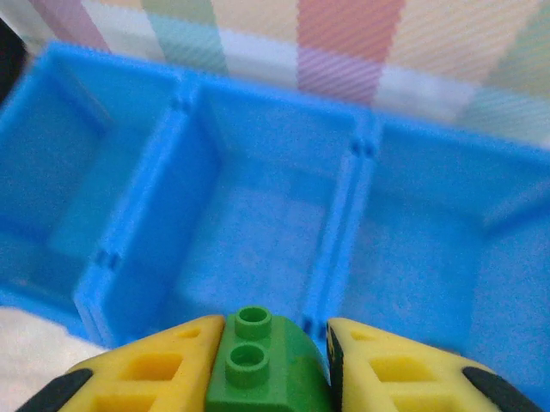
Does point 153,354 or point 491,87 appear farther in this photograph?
point 491,87

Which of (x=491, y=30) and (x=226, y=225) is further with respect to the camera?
(x=226, y=225)

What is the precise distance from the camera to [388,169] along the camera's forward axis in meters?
0.31

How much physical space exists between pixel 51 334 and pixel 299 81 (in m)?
0.37

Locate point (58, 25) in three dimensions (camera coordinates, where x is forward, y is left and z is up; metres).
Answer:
(0.436, 0.277, 0.238)

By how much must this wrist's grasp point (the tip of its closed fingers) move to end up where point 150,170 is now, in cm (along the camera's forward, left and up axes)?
(16.6, 9.4, 6.3)

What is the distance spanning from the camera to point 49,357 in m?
0.33

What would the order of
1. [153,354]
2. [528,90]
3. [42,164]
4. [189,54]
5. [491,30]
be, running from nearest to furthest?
[153,354] → [491,30] → [528,90] → [42,164] → [189,54]

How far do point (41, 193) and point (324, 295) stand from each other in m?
0.29

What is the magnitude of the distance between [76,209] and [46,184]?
4.6 centimetres

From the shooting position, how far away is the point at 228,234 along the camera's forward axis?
0.35m

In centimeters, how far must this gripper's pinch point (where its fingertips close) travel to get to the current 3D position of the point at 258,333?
2.0

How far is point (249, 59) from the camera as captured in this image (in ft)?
1.24

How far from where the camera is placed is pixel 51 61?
1.023ft

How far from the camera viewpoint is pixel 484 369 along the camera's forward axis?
63mm

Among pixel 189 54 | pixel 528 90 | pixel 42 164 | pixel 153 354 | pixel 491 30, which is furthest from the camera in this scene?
pixel 189 54

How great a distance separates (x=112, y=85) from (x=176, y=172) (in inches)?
4.79

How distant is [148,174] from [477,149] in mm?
249

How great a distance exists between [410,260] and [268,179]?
165mm

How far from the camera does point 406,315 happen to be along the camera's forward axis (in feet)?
1.03

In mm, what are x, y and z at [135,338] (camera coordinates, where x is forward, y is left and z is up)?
(285, 115, -112)

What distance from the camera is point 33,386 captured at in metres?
0.32

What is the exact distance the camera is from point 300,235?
1.127ft

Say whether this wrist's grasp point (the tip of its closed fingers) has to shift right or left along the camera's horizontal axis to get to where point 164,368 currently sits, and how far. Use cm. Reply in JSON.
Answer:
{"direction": "left", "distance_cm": 2.4}

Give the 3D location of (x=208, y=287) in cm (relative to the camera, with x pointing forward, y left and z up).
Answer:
(33.4, 6.2, -7.9)

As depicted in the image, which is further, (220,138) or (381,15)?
(220,138)

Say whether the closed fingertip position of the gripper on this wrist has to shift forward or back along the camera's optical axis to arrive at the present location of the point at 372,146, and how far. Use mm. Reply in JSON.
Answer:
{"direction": "forward", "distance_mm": 159}
